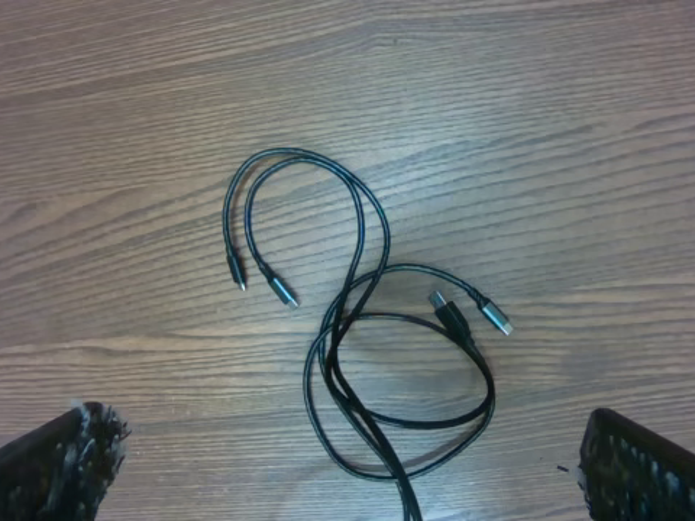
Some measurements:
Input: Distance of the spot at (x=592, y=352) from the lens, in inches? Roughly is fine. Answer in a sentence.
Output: The camera is 14 in from the spot at (x=592, y=352).
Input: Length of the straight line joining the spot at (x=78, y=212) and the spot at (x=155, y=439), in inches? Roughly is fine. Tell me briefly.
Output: Roughly 8 in.
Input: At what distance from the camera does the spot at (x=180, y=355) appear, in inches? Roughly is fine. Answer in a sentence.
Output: I'd say 15 in.
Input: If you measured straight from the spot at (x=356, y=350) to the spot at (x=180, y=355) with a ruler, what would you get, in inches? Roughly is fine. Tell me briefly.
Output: Approximately 6 in.
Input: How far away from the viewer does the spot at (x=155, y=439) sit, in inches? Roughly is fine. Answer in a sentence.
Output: It's roughly 15 in from the lens.
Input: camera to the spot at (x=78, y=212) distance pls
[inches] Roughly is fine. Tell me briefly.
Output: 15 in from the camera.
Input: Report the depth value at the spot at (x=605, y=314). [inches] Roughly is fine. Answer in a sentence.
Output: I'd estimate 14 in.
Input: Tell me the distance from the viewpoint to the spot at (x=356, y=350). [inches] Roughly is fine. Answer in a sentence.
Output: The camera is 14 in from the spot at (x=356, y=350).
